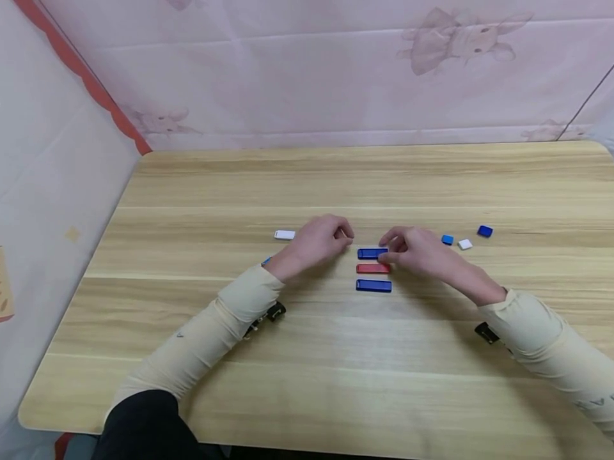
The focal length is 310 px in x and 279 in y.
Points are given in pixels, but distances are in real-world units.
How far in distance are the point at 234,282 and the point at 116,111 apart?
1.684 feet

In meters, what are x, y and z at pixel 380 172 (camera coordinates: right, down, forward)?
(0.151, -0.130, 0.632)

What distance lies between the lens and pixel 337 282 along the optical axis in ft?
1.682

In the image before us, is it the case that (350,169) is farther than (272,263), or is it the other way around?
(350,169)

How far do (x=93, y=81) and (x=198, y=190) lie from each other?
286 mm

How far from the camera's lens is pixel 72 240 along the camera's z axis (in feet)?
1.823

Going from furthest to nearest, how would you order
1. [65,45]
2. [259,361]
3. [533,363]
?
[65,45] → [259,361] → [533,363]

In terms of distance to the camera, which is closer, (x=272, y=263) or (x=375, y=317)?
(x=272, y=263)

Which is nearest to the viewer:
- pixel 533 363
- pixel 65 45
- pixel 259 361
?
pixel 533 363

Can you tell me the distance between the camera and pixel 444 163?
62.8cm

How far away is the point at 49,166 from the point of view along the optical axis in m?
0.519

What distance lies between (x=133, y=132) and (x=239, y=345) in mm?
564

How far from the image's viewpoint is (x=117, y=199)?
25.88 inches

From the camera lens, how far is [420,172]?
2.036 ft

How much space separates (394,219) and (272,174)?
10.79 inches

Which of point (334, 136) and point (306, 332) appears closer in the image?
point (306, 332)

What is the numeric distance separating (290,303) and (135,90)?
1.773ft

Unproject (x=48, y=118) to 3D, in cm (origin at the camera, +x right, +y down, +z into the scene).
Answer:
(-43.2, -20.6, 51.3)

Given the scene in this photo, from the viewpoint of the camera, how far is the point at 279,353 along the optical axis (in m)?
0.458

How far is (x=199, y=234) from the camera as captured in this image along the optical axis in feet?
1.954

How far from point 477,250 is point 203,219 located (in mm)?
507

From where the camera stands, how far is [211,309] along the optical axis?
38.5 centimetres

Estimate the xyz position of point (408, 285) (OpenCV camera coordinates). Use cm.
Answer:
(16.6, 10.0, 50.1)
